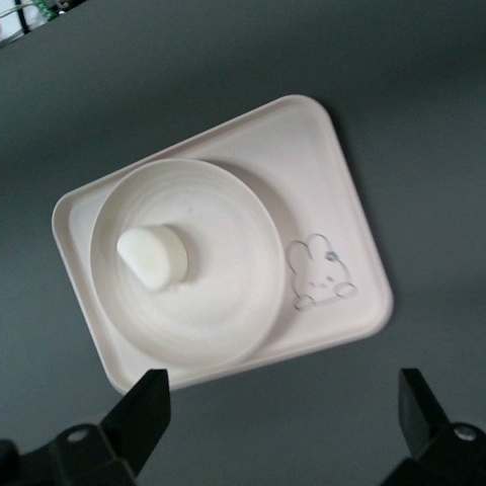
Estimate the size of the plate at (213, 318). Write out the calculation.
Actual span ~ 20.1 cm
Opposite edges: (187, 159), (187, 365)
Apparent span = 365 - 159 = 206 px
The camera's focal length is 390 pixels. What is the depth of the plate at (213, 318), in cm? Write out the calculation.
Depth = focal length * actual span / apparent span = 390 * 20.1 / 206 = 38.1 cm
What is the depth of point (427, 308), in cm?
34.1
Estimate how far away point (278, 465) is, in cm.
38.5
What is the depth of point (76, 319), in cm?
41.4
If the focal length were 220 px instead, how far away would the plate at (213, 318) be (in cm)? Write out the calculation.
Depth = focal length * actual span / apparent span = 220 * 20.1 / 206 = 21.5 cm
